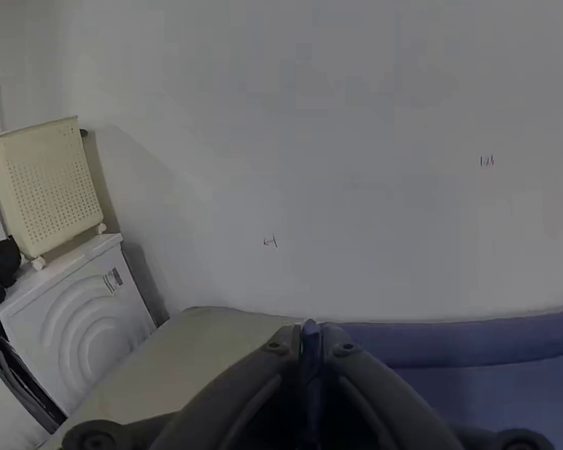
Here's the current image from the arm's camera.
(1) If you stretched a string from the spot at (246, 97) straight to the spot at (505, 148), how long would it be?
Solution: 702 millimetres
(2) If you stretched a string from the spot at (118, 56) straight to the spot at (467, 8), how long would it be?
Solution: 1123 millimetres
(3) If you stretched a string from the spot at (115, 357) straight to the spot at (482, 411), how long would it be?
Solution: 1146 millimetres
